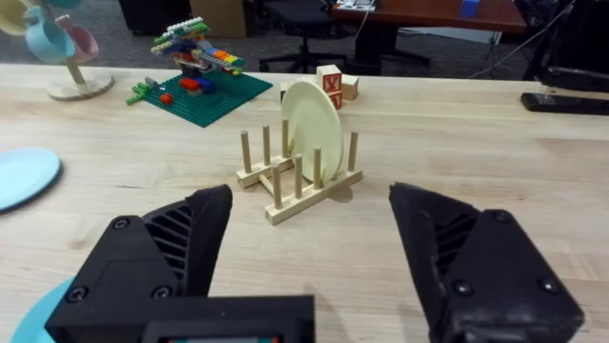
In camera coordinates, point (314, 66) has a depth of 2.55 metres.
Measured in 3D, the distance from point (552, 232) to point (314, 66) is 2.34 metres.
The photo places point (460, 31) at a depth of 3.00 metres.
From the lens, point (552, 232) is about 0.36 metres away.
A straight line from point (402, 61) to point (437, 18) would be 1.48 metres long.
Between point (370, 66) and point (437, 18), the object deeper in the scene is point (370, 66).
Comparing how far point (402, 61) and point (244, 236) are from the camera, the nearer is point (244, 236).
